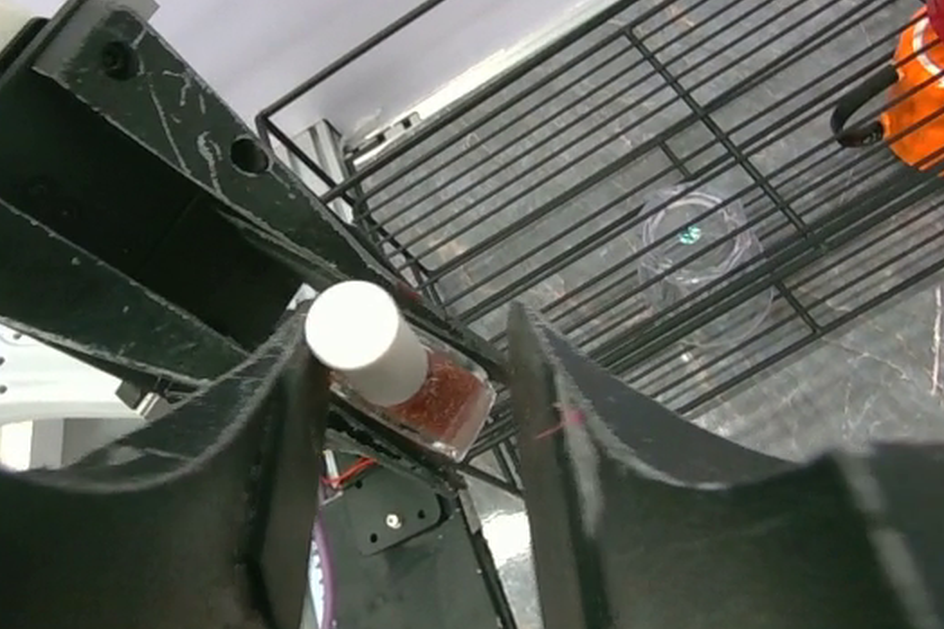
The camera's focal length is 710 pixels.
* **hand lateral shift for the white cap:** Left 10 mm.
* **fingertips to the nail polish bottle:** 24 mm.
